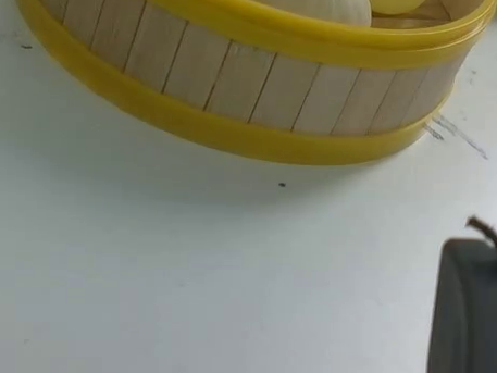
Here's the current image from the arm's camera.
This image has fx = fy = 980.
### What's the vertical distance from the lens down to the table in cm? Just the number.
24.4

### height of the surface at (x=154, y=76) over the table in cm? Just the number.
2.0

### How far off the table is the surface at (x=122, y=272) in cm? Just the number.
0.0

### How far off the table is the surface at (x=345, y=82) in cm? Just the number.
4.4

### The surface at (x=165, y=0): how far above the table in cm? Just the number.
5.5

